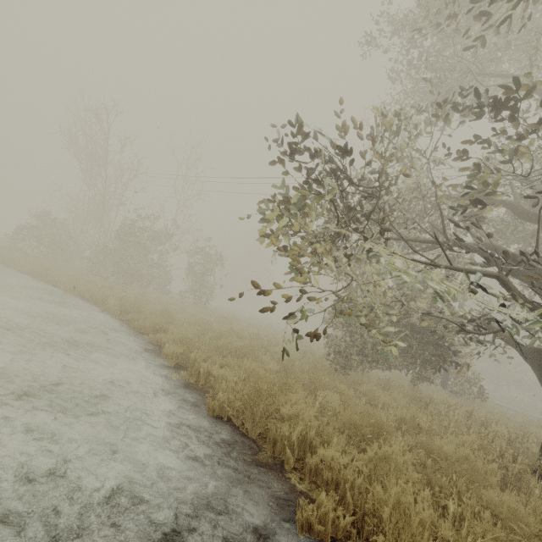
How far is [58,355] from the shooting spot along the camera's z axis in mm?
5207

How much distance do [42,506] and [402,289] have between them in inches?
323

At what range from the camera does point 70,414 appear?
3.46 metres

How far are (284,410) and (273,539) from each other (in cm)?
162

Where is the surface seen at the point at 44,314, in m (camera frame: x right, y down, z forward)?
(-6.42, 1.24, 7.68)

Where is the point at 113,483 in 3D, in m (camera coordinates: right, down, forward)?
(-1.48, 1.99, 2.54)

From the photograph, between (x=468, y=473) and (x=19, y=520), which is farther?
(x=468, y=473)

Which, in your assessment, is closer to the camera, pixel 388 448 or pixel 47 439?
pixel 47 439

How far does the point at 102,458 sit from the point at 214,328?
8038 millimetres

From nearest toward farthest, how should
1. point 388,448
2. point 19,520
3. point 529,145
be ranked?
point 19,520 → point 388,448 → point 529,145

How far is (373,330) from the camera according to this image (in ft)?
17.2

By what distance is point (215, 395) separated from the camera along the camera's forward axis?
4.99 metres

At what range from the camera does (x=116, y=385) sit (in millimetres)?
4535

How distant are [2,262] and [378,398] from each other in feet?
59.6

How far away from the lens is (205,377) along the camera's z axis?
18.1 ft

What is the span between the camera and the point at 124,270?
17562 mm

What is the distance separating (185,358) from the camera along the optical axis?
6457mm

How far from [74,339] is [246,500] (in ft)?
18.6

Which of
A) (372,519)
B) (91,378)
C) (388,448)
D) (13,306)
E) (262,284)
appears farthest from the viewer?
(262,284)

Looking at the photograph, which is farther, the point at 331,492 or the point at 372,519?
the point at 331,492

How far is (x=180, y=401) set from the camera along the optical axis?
448cm

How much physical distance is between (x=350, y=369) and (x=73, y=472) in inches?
347

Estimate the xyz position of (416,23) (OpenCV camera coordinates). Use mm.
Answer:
(4321, -7370, 8062)
